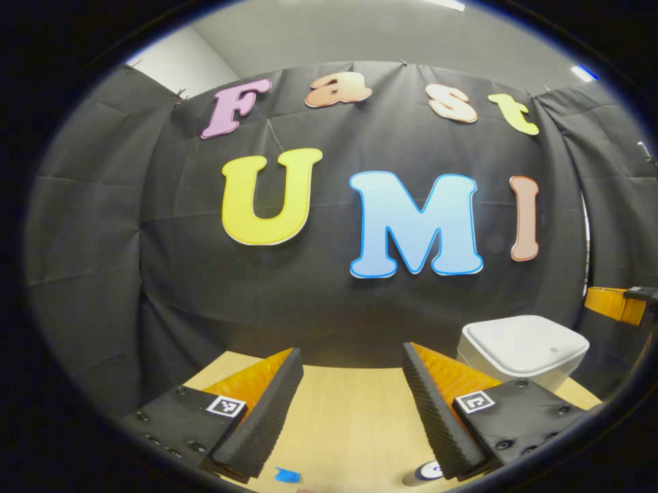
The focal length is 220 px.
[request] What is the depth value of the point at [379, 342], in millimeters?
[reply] Approx. 590 mm.
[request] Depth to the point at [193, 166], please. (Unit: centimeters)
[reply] Approx. 72 cm.
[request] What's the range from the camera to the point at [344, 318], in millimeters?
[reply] Approx. 619 mm.
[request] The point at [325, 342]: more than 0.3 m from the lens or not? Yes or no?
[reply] Yes.
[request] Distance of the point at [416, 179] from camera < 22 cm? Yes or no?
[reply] No.
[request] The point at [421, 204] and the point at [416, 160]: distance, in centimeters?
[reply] Approx. 15 cm.
